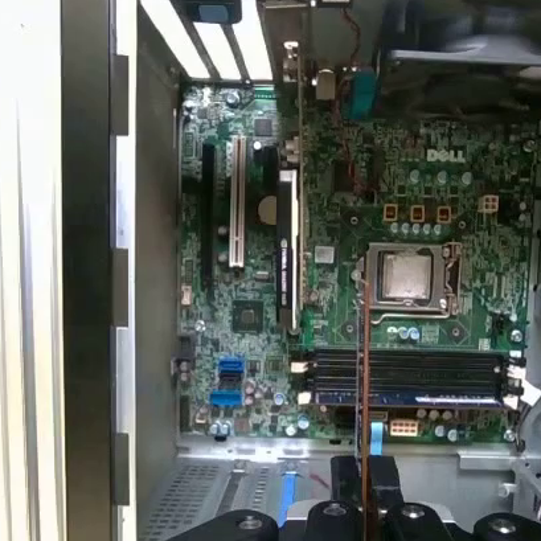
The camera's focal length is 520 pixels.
<question>Which is smaller in real life, the motherboard at column 417, row 209 or the CPU socket at column 405, row 270?</question>
<answer>CPU socket</answer>
<question>The location of the CPU socket at column 405, row 270: how do I move the motherboard at column 417, row 209 there, using the camera's left/right, up/down and forward/back? (in cm) Count left and up and forward as positive.</question>
<answer>0.8, -4.1, 0.2</answer>
